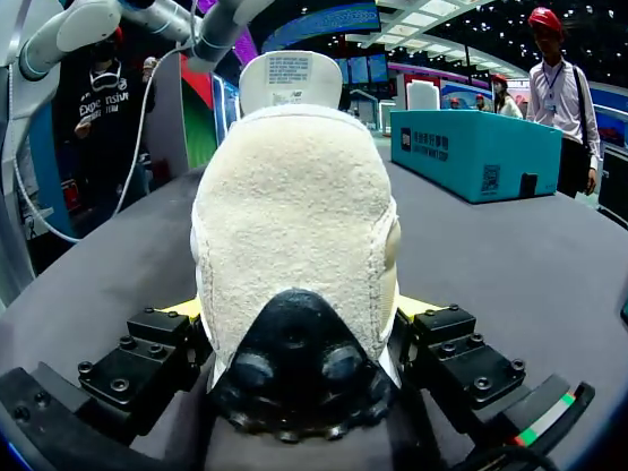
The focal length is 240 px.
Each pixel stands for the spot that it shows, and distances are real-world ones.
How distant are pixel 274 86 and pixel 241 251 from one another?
13.0cm

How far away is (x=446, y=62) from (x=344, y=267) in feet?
27.637

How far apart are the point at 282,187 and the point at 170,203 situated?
0.411 m

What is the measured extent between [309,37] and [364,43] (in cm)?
169.6

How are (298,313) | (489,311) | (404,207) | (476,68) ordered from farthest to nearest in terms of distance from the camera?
1. (476,68)
2. (404,207)
3. (489,311)
4. (298,313)

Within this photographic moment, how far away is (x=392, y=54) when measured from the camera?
536.2cm

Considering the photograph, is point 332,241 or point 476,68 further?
point 476,68

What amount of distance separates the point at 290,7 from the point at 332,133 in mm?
7041

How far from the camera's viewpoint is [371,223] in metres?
0.075

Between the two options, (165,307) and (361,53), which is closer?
(165,307)

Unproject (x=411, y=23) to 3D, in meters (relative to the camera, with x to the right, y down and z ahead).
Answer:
(2.888, -5.803, 4.304)

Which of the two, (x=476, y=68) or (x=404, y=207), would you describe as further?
(x=476, y=68)

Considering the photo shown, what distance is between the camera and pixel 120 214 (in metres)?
0.348

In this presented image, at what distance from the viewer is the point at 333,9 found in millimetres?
4069

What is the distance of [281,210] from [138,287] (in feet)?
0.617

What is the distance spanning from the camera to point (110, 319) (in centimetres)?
13.0

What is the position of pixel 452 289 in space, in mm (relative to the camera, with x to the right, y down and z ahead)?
(107, 44, 161)

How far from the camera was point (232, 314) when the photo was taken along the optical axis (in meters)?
0.070

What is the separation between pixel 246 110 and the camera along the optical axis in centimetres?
14.6

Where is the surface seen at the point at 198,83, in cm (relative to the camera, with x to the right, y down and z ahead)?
(-256.0, -333.9, 408.7)

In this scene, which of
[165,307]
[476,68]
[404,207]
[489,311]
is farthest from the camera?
[476,68]

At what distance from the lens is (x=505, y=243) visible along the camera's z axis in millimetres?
203

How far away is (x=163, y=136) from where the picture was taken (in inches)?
143.10
